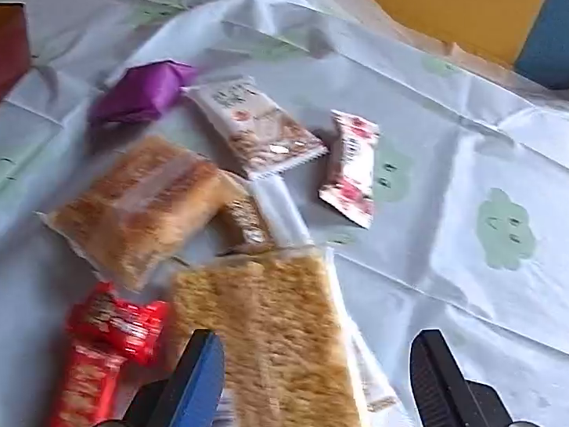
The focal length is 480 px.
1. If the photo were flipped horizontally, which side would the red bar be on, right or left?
right
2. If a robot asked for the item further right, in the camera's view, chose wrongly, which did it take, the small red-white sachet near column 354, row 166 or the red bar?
the red bar
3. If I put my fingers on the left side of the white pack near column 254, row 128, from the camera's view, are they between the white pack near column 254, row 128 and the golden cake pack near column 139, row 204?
yes
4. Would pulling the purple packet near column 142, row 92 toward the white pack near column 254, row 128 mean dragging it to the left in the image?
no
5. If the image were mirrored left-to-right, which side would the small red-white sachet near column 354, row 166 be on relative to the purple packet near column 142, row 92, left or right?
left
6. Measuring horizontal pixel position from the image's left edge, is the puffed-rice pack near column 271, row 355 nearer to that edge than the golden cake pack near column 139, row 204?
no
